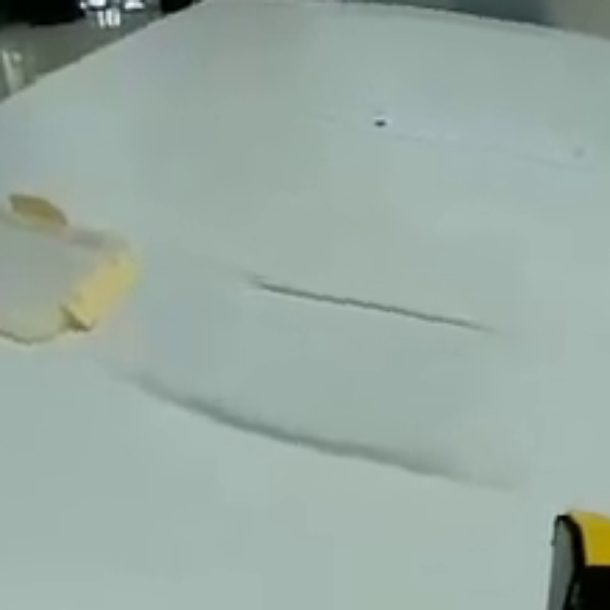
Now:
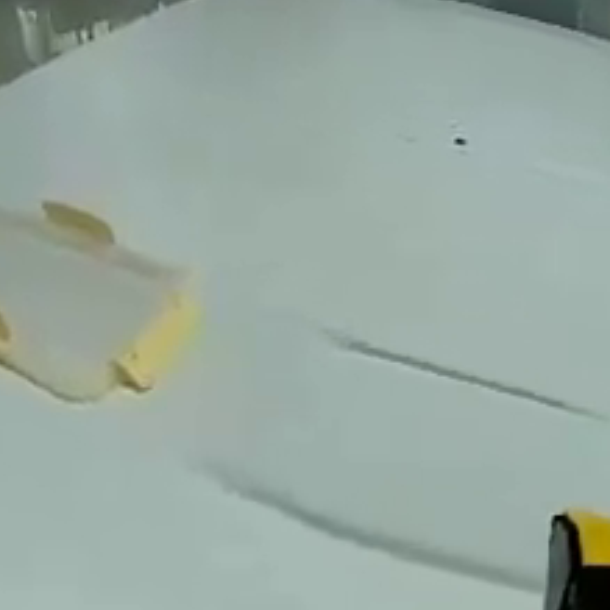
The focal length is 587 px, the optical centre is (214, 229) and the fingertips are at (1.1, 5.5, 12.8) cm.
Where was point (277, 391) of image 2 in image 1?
[202, 324]
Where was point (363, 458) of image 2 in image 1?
[281, 371]
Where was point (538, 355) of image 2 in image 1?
[454, 288]
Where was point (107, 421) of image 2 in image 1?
[57, 357]
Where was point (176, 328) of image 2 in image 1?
[117, 281]
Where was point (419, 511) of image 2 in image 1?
[335, 410]
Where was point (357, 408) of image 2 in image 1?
[276, 334]
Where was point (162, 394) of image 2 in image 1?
[105, 331]
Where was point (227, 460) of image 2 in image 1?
[161, 379]
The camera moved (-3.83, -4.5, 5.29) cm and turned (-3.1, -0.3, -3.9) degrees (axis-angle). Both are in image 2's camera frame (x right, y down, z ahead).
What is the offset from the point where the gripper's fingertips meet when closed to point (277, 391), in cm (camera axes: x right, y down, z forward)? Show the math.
Same point in image 1: (202, 324)
Lens distortion: small
Without the rotation = (202, 324) rotated by (3.1, 0.3, 3.9) degrees = (200, 291)
Parallax in y = 291 - 391 = -100 px
Pixels from centre = 291 - 229 = 62 px
Depth = (focal length * move down - pixels from centre * move ahead) / parallax = (587 * (-4.5) - 62 * 5.29) / (-100) = (-2641.5 - 327.98) / (-100) = -2969.48 / (-100) = 29.7 cm
Right of the camera: about 3.3 cm
Down from the camera: about 8.5 cm
Offset = (right, down, depth) - fingertips = (3.3, 8.5, 29.7) - (1.1, 5.5, 12.8) = (2.2, 3.0, 16.9) cm
Between the fingers? no
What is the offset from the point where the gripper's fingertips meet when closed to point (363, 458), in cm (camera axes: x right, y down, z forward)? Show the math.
Same point in image 1: (281, 371)
Lens distortion: too large to triangulate
Estimated depth: about 25.6 cm
Right of the camera: about 7.0 cm
Down from the camera: about 10.8 cm
Offset = (right, down, depth) - fingertips = (7.0, 10.8, 25.6) - (1.1, 5.5, 12.8) = (5.9, 5.3, 12.8) cm
Between the fingers? no
